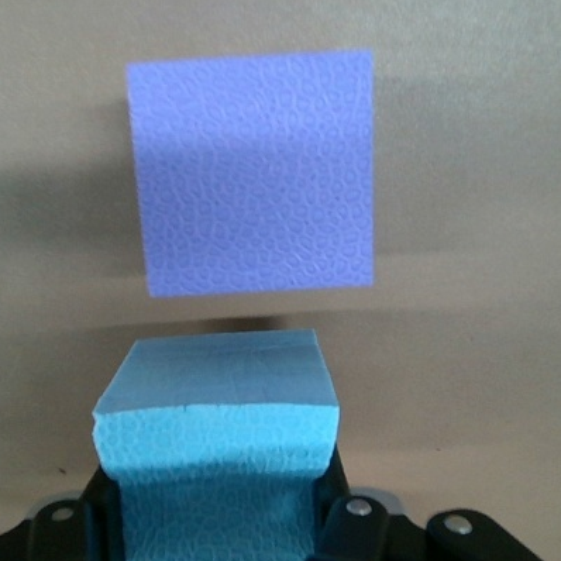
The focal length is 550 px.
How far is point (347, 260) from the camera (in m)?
0.14
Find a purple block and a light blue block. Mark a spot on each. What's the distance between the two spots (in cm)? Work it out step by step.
Purple block: pixel (253, 148), depth ≈ 13.1 cm
Light blue block: pixel (216, 426), depth ≈ 13.4 cm
Gap in the image plane ≈ 6.8 cm
Depth gap = 13.4 - 13.1 = 0.3 cm
Total distance = √(gap in the image plane² + depth gap²) = √(6.8² + 0.3²) = 6.8 cm
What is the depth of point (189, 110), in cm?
12.9
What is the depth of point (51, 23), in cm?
18.3
